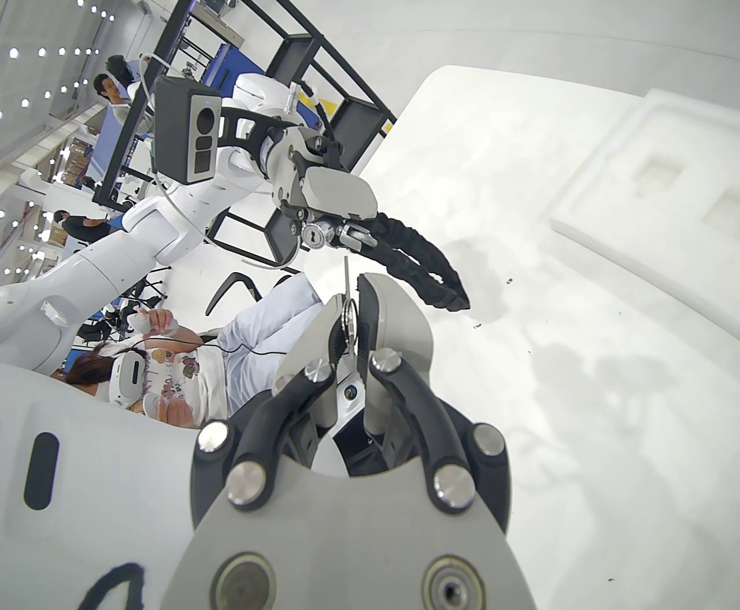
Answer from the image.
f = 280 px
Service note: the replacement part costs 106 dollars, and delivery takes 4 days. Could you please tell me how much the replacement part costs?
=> The replacement part costs 106 dollars.
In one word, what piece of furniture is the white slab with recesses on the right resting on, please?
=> Table
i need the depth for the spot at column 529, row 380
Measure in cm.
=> Roughly 36.7 cm
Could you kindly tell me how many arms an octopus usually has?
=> An octopus usually has eight arms.
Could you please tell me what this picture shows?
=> It shows a white robot arm and a pair of mechanical hands working over a pale surface in a large, bright indoor space, with several people in the background.
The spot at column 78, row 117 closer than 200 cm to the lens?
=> Nope
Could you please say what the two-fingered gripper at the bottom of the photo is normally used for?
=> It is normally used for grasping and holding objects.
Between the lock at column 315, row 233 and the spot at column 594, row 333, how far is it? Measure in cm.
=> Roughly 36.6 cm
